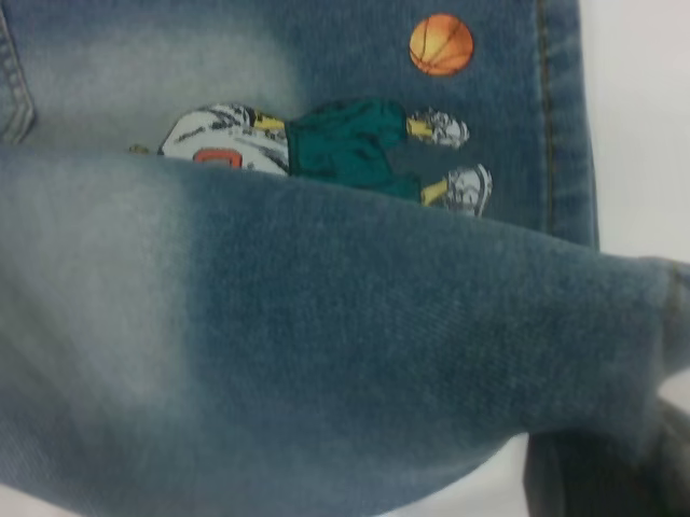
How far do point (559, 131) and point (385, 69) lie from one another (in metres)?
0.083

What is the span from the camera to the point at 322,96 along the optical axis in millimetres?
306

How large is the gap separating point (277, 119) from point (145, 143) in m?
0.065

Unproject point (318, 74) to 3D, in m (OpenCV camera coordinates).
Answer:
(-0.010, -0.089, 0.308)

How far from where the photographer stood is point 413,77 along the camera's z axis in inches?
11.84

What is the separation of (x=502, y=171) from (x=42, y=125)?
22.2 cm

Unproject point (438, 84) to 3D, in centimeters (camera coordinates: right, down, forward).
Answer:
(4.5, -8.2, 29.8)

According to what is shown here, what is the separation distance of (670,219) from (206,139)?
20.4cm

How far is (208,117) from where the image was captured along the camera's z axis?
1.022 feet

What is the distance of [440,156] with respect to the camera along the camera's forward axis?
0.290 m

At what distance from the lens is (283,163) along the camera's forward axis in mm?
300

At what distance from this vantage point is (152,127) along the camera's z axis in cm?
31.5

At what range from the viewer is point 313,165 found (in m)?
0.297

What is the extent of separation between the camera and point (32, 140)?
1.066 ft
